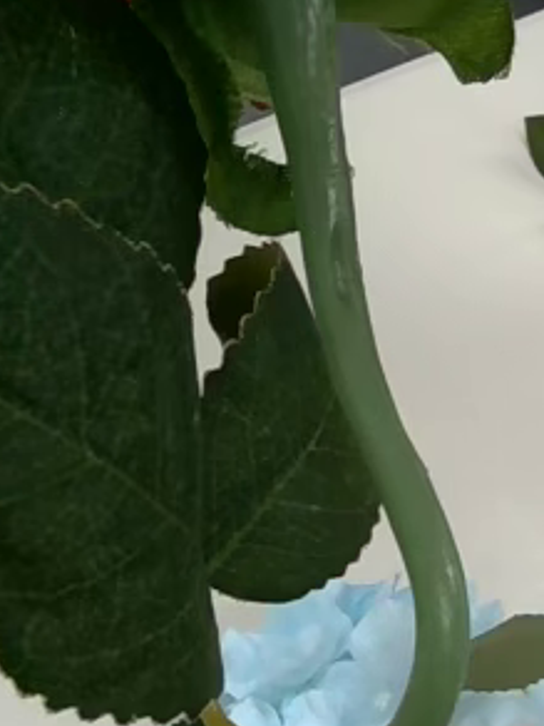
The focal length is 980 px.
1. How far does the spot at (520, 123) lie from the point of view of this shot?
Looks like 662 mm.
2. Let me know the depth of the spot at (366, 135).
Close to 630 mm.
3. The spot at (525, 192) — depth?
I'd estimate 625 mm.
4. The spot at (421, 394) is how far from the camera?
Around 523 mm.
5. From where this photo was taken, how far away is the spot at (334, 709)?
The spot at (334, 709) sits about 333 mm away.
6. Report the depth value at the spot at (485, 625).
Roughly 443 mm from the viewpoint.
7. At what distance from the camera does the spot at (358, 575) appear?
It's about 457 mm away.
